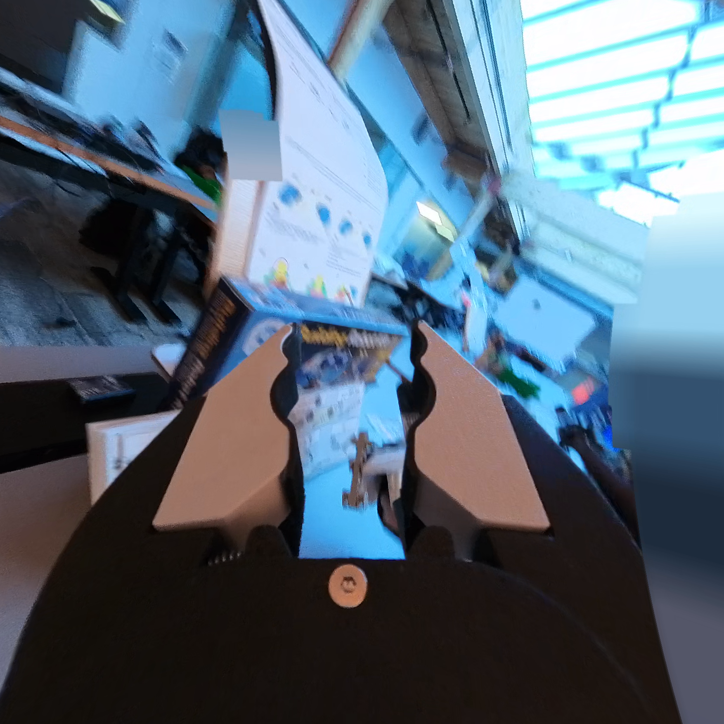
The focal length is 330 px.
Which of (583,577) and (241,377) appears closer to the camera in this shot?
(583,577)

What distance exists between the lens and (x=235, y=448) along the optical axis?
0.254ft

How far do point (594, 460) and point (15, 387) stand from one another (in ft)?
4.87

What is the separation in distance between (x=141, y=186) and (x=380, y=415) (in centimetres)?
136.5

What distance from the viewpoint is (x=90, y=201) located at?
2.72 meters

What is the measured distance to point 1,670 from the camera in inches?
7.96

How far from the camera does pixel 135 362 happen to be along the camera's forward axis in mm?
470

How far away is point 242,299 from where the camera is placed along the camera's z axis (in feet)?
0.91

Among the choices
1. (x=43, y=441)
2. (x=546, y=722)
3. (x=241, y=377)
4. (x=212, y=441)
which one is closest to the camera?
(x=546, y=722)

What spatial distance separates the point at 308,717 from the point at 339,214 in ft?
1.71

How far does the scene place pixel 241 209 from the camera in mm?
349

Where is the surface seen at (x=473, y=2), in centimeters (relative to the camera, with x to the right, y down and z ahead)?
(106.9, -349.0, 312.9)

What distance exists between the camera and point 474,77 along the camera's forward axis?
393.2cm

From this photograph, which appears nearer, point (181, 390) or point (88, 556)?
point (88, 556)

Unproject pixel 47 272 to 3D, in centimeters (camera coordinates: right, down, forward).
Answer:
(-161.1, -46.8, 165.8)

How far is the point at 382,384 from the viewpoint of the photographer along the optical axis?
35.80 inches

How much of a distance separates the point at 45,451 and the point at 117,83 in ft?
14.19

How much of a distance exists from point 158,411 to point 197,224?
1855 millimetres

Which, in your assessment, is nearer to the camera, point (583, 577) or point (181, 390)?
point (583, 577)

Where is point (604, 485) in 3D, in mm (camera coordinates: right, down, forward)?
(799, 400, 1124)

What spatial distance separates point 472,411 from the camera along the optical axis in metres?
0.09

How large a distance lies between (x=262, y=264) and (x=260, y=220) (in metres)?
0.05

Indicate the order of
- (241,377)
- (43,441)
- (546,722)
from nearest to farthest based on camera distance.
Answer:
(546,722)
(241,377)
(43,441)
